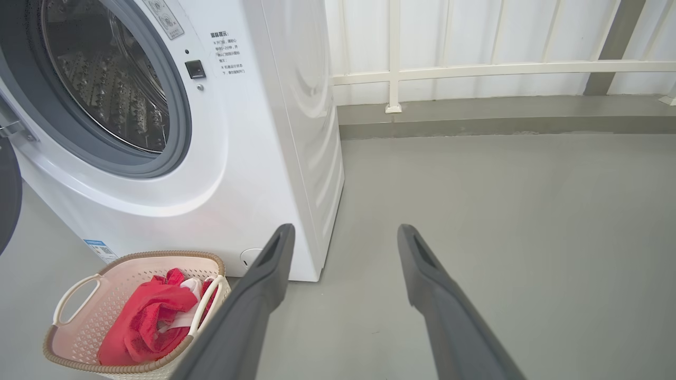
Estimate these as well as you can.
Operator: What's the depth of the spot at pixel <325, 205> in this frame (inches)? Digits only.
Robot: 23.0
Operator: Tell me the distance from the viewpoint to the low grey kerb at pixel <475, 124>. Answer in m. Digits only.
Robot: 0.968
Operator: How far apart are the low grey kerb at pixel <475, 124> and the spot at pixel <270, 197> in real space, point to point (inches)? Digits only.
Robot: 34.9
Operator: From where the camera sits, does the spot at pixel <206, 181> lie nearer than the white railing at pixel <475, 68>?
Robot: yes
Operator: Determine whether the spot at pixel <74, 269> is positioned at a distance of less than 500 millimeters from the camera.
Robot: no
